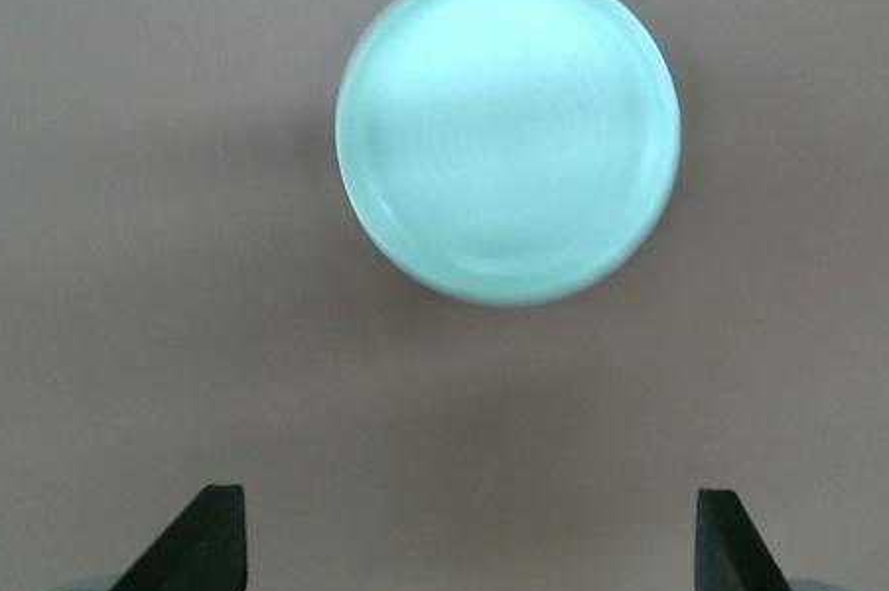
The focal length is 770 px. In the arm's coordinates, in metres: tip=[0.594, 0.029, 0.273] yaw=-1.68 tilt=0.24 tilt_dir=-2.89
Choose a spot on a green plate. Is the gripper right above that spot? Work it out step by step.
Green plate: pixel (507, 119)
Where the gripper would land: (458, 180)
Offset right in the picture ~ 0.029 m
Offset up in the picture ~ 0.033 m
Picture right, in the arm's axes = (cos(yaw), sin(yaw)) = (cos(-1.68), sin(-1.68)) = (-0.109, -0.994)
Picture up, in the arm's axes = (-sin(yaw), cos(yaw)) = (0.994, -0.109)
Move = offset right * picture right + offset up * picture up = 0.029 * (-0.109, -0.994) + 0.033 * (0.994, -0.109) = (0.030, -0.032) m
Goal = tip + move = (0.594, 0.029) + (0.030, -0.032) = (0.624, -0.003) m
Length of the move = sqrt(0.030**2 + (-0.032)**2) = 0.044 m
Lined up (within 0.02 m)? 0.044 >= 0.02, so no
